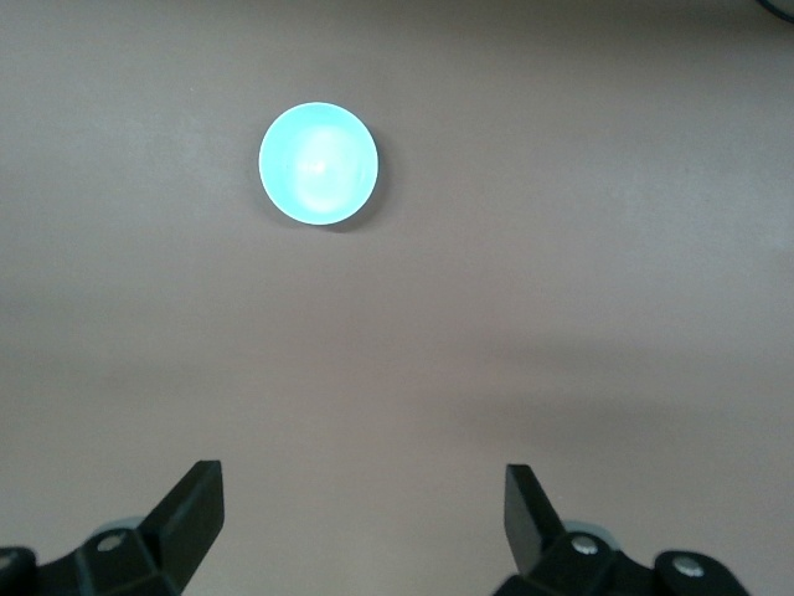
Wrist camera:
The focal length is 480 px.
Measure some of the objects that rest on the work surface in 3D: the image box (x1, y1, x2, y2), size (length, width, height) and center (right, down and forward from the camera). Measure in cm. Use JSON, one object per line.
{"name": "light blue bowl", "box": [259, 103, 378, 225], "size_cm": [11.9, 11.8, 3.1], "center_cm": [-8.1, -14.1, 51.2]}

